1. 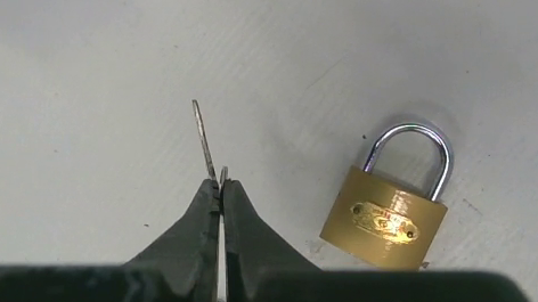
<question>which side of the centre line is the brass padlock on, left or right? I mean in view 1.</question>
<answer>right</answer>
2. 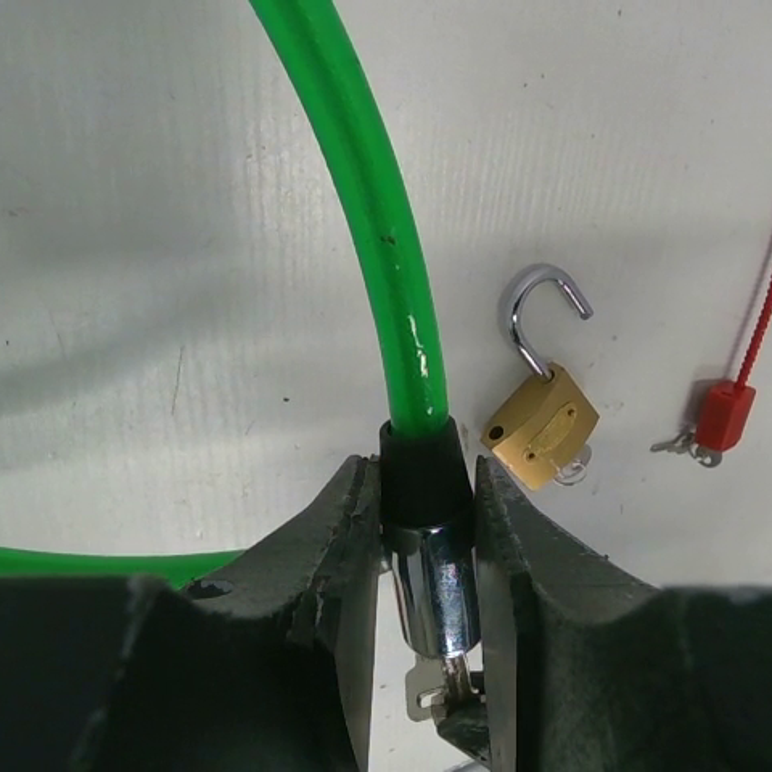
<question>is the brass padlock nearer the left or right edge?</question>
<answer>right</answer>
